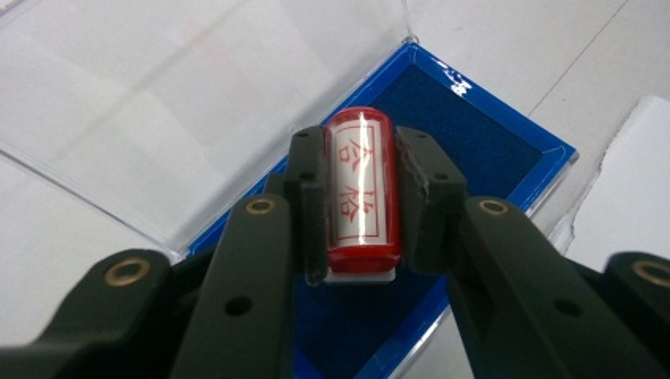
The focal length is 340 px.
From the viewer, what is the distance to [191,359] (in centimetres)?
4.6

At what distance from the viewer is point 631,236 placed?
0.13 meters

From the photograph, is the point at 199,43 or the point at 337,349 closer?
the point at 337,349

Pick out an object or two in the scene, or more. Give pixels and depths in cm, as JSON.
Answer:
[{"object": "red stamp", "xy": [361, 190], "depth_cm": 10.2}]

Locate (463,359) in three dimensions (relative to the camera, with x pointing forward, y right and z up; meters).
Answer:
(0.124, 0.047, -0.062)

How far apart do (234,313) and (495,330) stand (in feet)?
0.15

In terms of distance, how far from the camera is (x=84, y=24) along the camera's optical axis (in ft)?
0.65

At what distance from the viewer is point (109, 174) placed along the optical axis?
0.16 meters

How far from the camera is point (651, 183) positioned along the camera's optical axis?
0.454ft

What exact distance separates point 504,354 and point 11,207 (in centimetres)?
21.0

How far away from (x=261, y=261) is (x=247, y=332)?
16 millimetres

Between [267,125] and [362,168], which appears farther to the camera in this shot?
[267,125]

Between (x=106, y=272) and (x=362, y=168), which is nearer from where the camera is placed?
(x=106, y=272)

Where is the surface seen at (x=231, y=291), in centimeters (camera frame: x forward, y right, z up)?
(5.7, -1.7, -1.7)

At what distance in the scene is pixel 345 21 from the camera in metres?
0.18

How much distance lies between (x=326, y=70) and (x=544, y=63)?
0.346 feet

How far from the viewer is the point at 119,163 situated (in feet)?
0.54

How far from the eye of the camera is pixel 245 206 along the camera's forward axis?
0.264 ft
